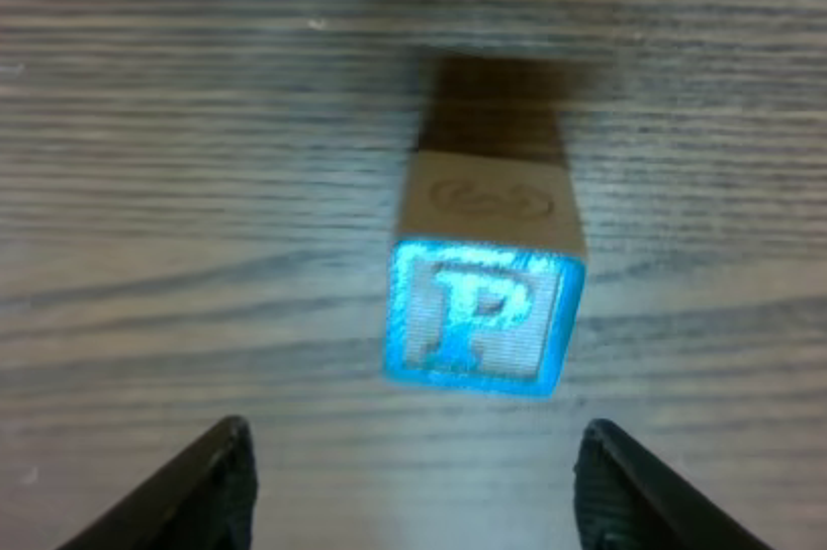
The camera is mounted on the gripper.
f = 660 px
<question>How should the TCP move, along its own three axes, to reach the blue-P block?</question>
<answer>0.4in to the right, 0.7in up and 0.5in forward to get there.</answer>
